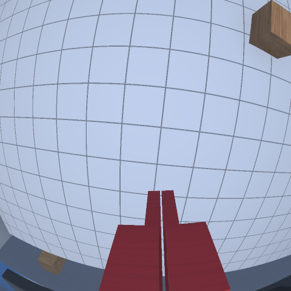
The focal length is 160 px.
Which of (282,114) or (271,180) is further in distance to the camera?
(271,180)

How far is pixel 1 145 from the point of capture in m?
0.217

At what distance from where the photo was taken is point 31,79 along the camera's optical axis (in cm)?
18.1

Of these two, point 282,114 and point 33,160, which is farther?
point 33,160

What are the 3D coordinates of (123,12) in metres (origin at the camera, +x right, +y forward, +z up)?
(-0.031, 0.150, 0.164)

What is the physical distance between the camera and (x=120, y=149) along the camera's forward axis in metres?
0.199

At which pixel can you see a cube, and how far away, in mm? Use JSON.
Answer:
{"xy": [276, 31], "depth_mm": 96}

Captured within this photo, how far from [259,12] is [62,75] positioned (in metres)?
0.266

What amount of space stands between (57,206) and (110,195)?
11.0 cm

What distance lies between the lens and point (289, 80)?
0.497ft

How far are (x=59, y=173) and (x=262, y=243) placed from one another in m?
0.420

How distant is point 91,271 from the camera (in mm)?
1756

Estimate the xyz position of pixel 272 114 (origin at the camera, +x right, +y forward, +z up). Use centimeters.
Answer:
(17.3, 16.9, 4.3)

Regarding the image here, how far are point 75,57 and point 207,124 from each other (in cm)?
18.5

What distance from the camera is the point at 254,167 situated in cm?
19.2

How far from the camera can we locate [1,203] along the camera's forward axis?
0.263 meters

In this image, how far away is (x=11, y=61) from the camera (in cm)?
17.3
